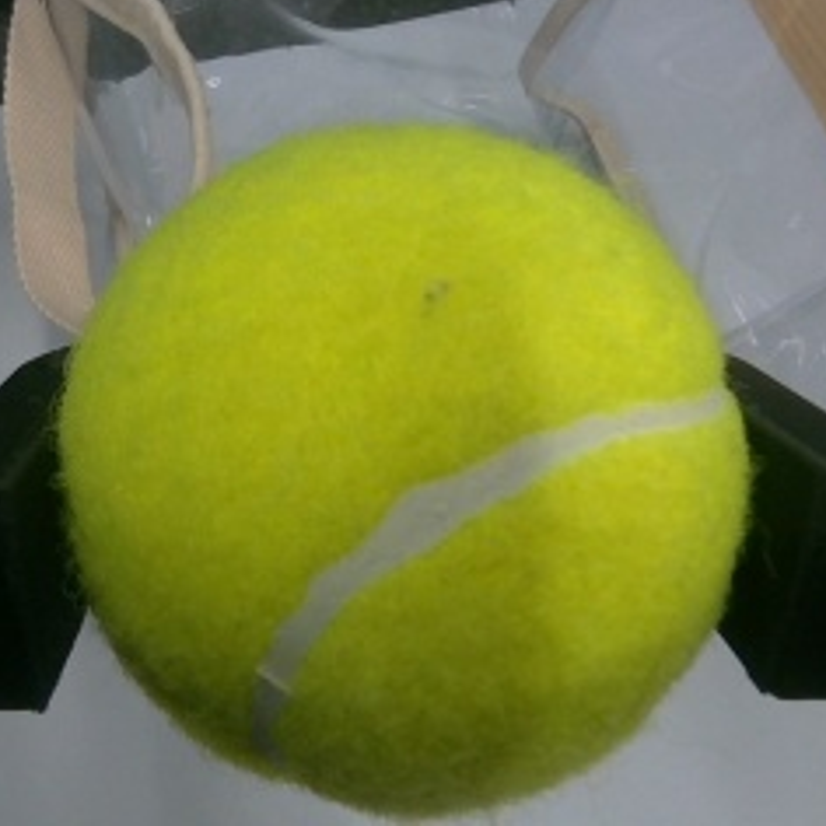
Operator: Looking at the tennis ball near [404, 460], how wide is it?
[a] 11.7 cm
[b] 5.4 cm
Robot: b
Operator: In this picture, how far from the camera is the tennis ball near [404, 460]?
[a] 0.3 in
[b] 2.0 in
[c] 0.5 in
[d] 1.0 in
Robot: b
